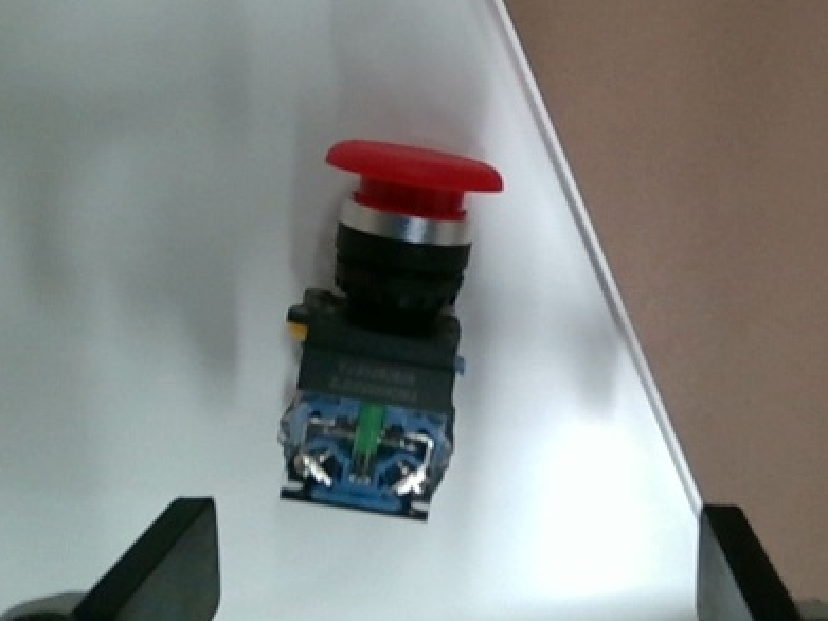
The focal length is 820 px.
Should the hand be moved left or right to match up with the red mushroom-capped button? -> Left.
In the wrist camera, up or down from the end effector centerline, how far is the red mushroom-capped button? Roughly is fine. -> 0.07 m up.
